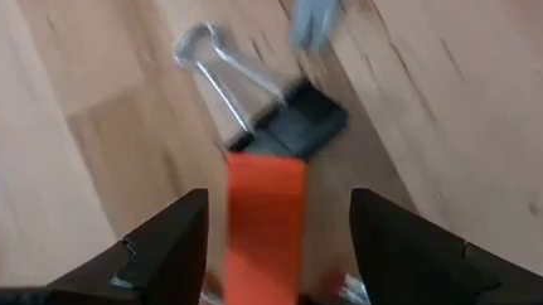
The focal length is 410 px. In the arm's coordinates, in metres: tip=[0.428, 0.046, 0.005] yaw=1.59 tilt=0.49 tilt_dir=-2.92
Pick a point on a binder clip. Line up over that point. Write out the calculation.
Binder clip: at (296, 125)
Going straight down, the gripper lands at: (288, 210)
Offset right in the image ≈ 0.002 m
Offset up in the image ≈ 0.024 m
Image right, in the arm's axes = (cos(yaw), sin(yaw)) = (cos(1.59), sin(1.59)) = (-0.019, 1.000)
Image up, in the arm's axes = (-sin(yaw), cos(yaw)) = (-1.000, -0.019)
Move = offset right × image right + offset up × image up = 0.002 × (-0.019, 1.000) + 0.024 × (-1.000, -0.019) = (-0.024, 0.002) m
New position = tip + move = (0.428, 0.046) + (-0.024, 0.002) = (0.404, 0.048) m
Distance to move = √((-0.024)² + 0.002²) = 0.024 m
Already lined up (within 0.02 m)? 0.024 ≥ 0.02, so no
